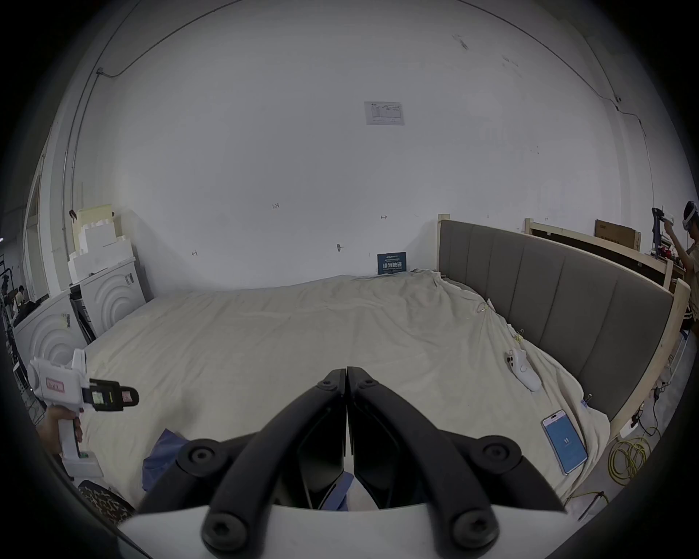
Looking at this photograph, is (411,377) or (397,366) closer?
(411,377)

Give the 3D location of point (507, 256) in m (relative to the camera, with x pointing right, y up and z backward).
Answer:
(0.513, 0.076, -0.547)

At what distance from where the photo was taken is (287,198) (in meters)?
1.073

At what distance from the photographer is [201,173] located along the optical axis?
96.4 centimetres

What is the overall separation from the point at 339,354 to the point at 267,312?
422mm

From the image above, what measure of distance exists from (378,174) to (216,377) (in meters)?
1.178

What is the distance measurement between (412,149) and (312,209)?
0.686m

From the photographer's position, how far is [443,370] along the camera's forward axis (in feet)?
1.453

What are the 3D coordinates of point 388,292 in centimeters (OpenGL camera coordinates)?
(16.9, -5.5, -90.4)

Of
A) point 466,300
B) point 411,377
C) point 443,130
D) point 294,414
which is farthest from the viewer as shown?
point 443,130

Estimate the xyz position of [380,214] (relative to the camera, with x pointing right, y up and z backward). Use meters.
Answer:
(0.176, 0.371, -1.133)

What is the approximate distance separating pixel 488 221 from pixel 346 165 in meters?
0.994

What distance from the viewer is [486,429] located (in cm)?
27.5

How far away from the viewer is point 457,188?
1092 mm

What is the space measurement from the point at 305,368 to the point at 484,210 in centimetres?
137.3

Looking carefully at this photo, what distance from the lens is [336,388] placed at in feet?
0.269

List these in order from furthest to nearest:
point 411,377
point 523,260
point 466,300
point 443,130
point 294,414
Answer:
point 443,130 > point 466,300 > point 523,260 > point 411,377 > point 294,414

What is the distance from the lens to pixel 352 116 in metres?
0.932

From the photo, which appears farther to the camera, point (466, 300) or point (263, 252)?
point (263, 252)

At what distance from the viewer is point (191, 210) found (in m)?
1.035

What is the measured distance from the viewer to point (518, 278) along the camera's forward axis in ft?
1.638

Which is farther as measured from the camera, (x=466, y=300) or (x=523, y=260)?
(x=466, y=300)

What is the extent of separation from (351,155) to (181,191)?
3.701ft
